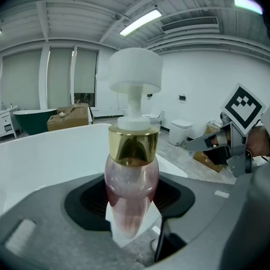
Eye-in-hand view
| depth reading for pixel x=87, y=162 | 656 mm |
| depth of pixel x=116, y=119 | 3005 mm |
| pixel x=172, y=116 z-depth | 2298 mm |
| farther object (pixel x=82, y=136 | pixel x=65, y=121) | pixel x=65, y=121 |
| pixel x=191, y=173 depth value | 1024 mm |
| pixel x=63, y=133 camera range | 487 mm |
